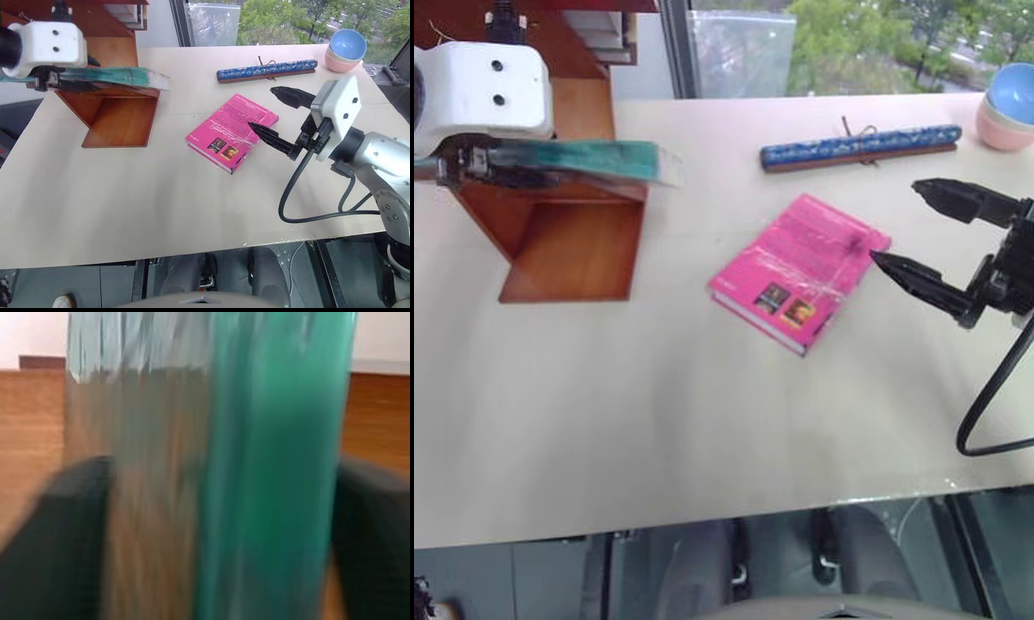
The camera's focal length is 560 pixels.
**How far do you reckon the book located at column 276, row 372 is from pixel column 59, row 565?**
0.035 m

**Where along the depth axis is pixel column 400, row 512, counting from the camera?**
0.078 m

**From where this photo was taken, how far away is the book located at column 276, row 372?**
0.067 m

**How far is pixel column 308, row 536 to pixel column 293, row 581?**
0.006 m

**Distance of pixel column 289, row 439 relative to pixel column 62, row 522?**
0.032 m

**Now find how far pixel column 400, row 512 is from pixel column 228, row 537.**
0.025 m

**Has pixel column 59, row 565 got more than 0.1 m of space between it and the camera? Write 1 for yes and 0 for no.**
0

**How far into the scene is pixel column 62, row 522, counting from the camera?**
0.075 m

